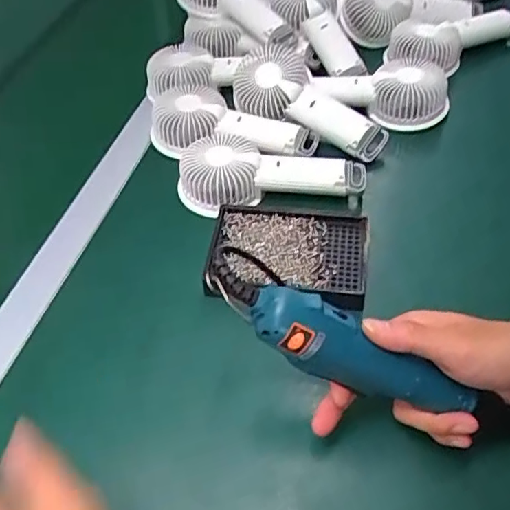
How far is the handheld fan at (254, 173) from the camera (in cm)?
54.7
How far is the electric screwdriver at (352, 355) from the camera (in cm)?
34.5
